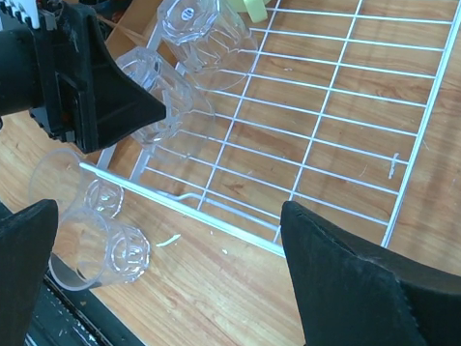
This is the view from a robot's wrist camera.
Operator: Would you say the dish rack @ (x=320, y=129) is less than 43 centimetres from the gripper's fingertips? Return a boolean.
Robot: true
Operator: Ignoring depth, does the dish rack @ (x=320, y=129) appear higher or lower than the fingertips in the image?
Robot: higher
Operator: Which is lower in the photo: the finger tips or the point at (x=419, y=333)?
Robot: the point at (x=419, y=333)
